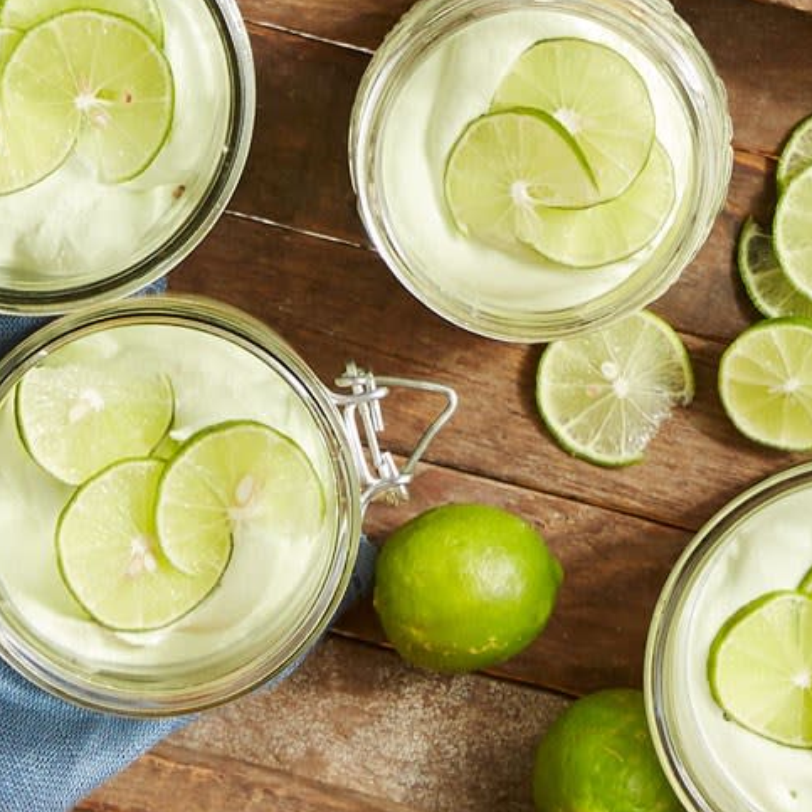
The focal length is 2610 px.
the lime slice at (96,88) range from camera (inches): 23
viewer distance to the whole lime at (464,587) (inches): 23
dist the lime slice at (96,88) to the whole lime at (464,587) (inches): 5
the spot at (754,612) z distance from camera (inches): 23
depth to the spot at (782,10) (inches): 24
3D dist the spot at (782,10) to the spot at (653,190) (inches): 2
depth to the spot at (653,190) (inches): 23
